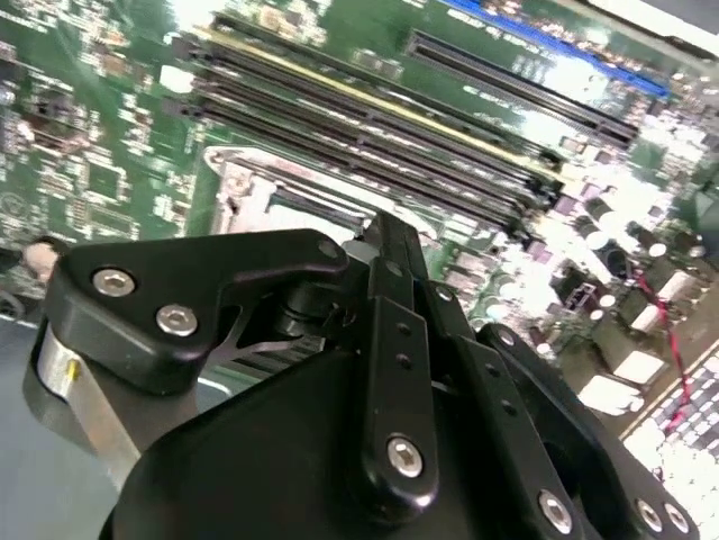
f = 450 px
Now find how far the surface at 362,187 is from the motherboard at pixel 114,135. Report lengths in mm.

105mm

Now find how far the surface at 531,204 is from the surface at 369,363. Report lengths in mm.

128mm

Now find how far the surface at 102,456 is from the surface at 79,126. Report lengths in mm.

161mm

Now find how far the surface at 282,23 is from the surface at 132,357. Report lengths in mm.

136mm

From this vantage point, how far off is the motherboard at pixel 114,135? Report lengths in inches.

7.2in

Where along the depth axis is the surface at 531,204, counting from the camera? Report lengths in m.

0.178m

